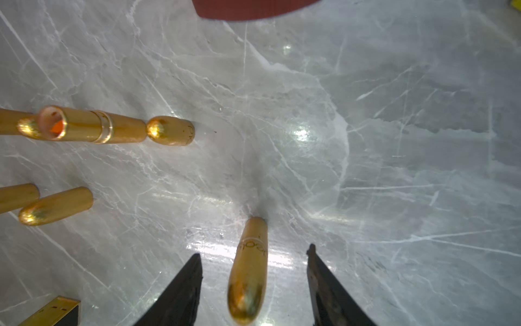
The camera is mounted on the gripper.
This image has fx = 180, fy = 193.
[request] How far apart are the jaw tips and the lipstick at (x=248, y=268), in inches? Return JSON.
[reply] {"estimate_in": 0.4}
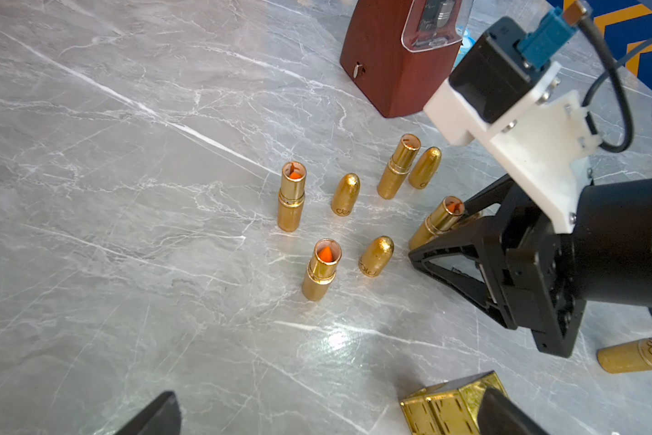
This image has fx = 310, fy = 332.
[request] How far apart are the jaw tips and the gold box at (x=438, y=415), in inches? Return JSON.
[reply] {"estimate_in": 3.7}
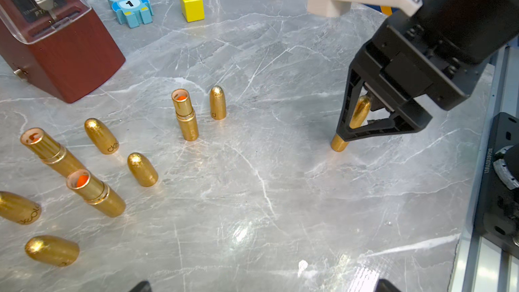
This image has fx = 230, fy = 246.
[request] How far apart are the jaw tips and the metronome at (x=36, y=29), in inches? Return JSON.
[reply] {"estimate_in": 12.2}
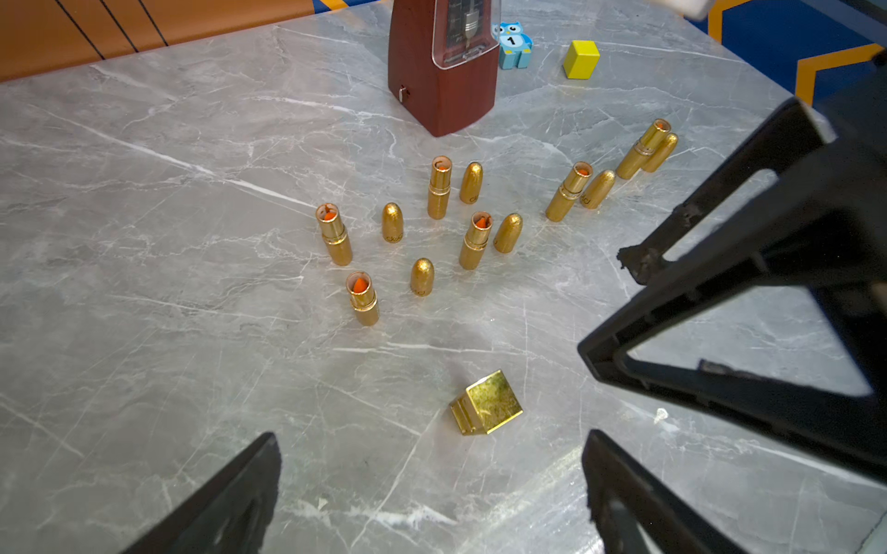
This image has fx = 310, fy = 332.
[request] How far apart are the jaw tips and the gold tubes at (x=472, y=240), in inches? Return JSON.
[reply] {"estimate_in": 6.4}
